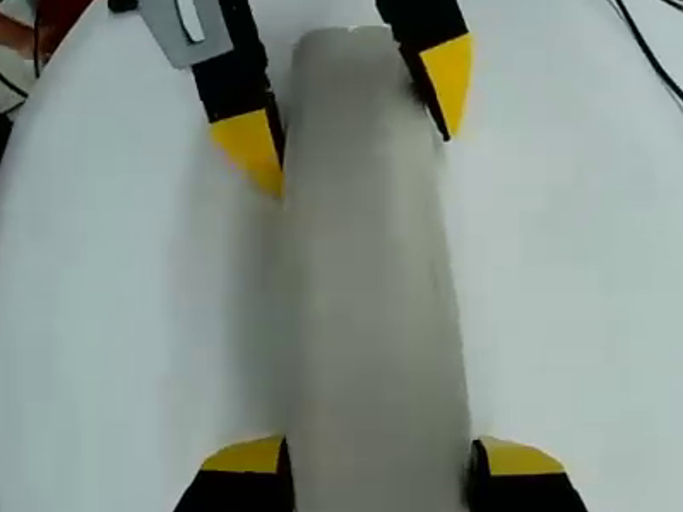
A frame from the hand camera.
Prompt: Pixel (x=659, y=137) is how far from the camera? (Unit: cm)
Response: 16.3 cm

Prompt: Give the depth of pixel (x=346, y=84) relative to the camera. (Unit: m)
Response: 0.131 m

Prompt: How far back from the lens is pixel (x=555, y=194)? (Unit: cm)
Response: 14.9 cm

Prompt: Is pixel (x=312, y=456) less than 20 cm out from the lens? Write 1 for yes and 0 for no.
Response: 1

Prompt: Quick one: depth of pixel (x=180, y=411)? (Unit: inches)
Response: 4.9 in

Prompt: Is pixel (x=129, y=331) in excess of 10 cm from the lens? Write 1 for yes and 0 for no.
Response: 1

